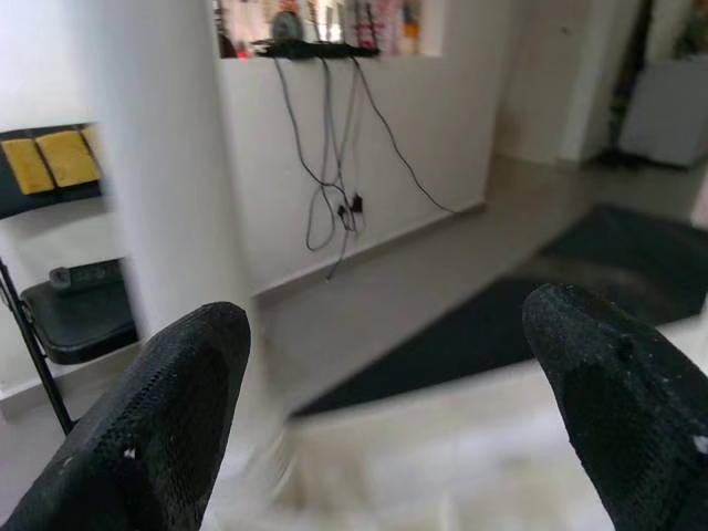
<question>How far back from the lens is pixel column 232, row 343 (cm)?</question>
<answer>8.9 cm</answer>
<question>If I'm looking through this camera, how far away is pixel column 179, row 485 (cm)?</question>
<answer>6.7 cm</answer>
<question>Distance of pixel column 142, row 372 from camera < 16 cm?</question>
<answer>yes</answer>
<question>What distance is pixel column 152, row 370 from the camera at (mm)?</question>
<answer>69 mm</answer>
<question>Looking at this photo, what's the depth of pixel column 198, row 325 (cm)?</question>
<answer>8.2 cm</answer>
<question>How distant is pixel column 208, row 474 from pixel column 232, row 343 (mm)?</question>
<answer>24 mm</answer>
